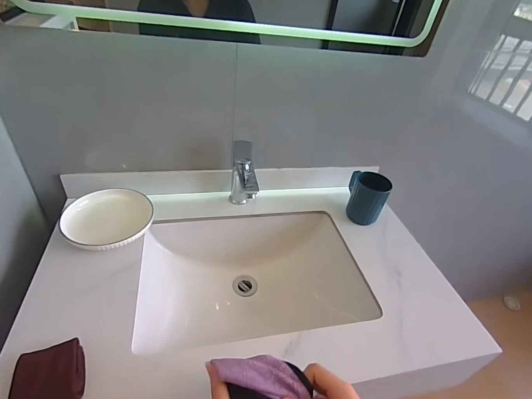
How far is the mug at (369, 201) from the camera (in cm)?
75.6
